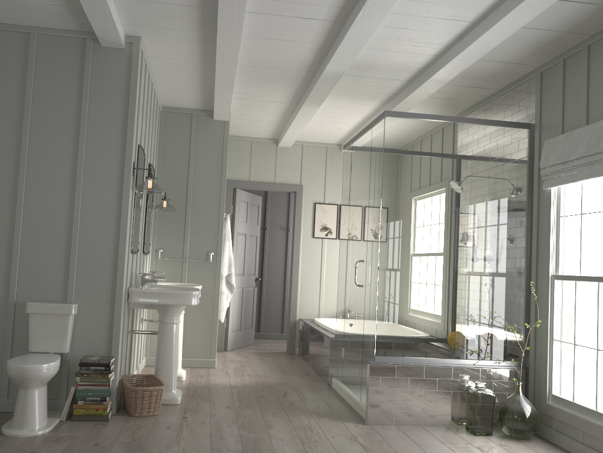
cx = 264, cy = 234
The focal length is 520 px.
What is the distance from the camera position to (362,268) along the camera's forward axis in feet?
14.2

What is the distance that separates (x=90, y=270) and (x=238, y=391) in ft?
5.74

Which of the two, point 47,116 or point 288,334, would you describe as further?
point 288,334

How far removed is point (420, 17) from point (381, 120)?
877mm

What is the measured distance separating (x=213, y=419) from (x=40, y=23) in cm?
312

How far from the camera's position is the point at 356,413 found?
4.13 m

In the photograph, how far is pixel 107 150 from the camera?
384 centimetres

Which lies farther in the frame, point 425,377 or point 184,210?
point 184,210

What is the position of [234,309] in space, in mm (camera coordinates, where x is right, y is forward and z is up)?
(-406, 6798, -974)

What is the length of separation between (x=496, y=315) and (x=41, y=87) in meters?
3.82

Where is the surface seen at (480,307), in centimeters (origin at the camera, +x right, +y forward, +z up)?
(165, 400, -56)

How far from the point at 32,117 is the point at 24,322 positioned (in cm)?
148

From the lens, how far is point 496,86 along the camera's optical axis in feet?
14.8

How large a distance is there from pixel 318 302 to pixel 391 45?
374 cm

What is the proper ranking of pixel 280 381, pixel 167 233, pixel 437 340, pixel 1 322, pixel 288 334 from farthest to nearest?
pixel 288 334 → pixel 167 233 → pixel 280 381 → pixel 437 340 → pixel 1 322

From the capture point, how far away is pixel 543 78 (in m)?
4.01

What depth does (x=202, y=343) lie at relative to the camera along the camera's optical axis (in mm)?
5582

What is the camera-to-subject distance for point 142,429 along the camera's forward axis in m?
3.45

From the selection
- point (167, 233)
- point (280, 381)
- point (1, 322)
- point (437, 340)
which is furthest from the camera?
point (167, 233)

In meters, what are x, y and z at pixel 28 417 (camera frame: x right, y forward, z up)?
(-1.49, 3.27, -1.15)

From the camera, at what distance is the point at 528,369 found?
13.0 ft

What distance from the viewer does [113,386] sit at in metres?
3.75

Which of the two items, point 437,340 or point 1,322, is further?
point 437,340
